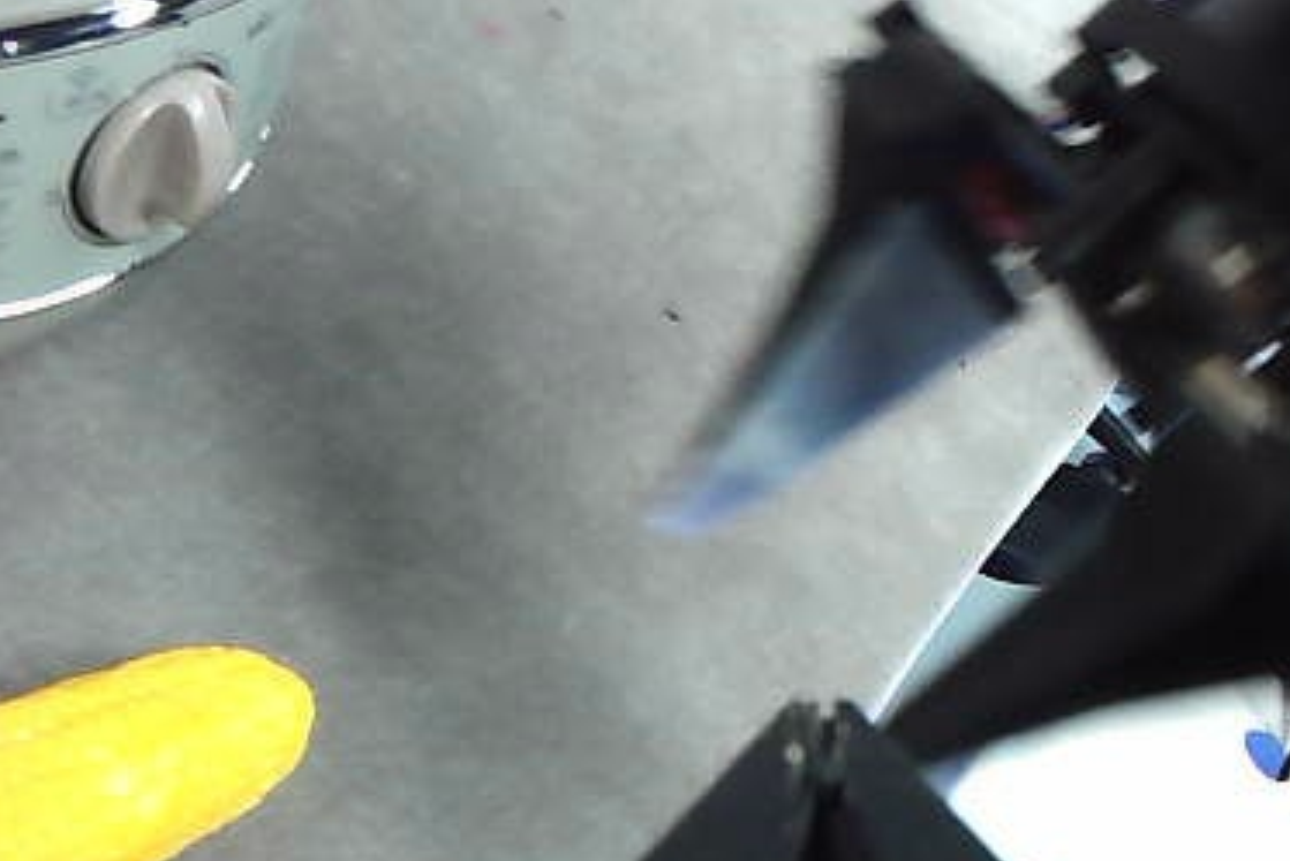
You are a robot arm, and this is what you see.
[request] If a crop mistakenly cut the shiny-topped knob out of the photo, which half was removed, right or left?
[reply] left
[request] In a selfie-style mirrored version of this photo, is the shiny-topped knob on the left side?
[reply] no
